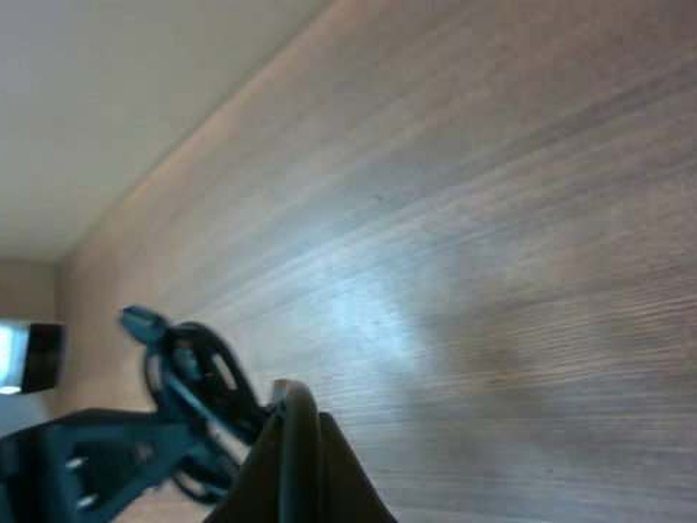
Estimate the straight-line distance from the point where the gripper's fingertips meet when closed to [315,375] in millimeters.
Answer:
362

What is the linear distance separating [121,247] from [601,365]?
70.8cm

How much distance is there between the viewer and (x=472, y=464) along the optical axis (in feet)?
1.13

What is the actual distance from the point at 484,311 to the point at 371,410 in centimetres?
13.2

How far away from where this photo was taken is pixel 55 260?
0.96m

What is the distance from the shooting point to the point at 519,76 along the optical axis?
34.1cm

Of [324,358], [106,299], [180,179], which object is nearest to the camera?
[324,358]

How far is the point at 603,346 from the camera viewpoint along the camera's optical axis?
29.7 centimetres

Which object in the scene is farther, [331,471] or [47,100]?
[47,100]

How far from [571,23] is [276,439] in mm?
345

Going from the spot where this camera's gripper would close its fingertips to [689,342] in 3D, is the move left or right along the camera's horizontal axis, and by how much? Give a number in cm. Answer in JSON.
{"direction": "right", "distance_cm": 19.2}

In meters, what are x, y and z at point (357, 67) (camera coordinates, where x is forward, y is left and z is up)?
(0.440, -0.008, 0.181)

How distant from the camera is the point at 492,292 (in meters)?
0.34

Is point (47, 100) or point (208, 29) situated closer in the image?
point (208, 29)

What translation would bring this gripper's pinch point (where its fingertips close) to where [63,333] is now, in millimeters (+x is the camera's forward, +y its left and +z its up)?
(188, 172, -11)

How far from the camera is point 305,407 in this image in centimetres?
8.7

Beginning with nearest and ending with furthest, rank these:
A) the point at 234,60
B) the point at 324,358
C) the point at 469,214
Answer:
the point at 469,214, the point at 324,358, the point at 234,60

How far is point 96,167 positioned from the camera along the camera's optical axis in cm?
66.1

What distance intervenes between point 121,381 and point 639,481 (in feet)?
2.28

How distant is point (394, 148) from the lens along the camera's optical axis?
40.6 centimetres

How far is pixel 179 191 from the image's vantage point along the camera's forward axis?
2.107 ft

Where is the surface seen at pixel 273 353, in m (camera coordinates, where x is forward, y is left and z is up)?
(0.489, 0.079, -0.097)

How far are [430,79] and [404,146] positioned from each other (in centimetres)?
5.6

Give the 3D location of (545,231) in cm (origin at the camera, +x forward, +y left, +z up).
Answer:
(32.3, -12.9, 2.0)

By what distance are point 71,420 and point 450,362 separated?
0.26 meters

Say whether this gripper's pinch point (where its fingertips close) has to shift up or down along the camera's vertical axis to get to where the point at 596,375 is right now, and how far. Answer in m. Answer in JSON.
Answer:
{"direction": "down", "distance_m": 0.034}

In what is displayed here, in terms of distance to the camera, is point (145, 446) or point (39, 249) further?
point (39, 249)
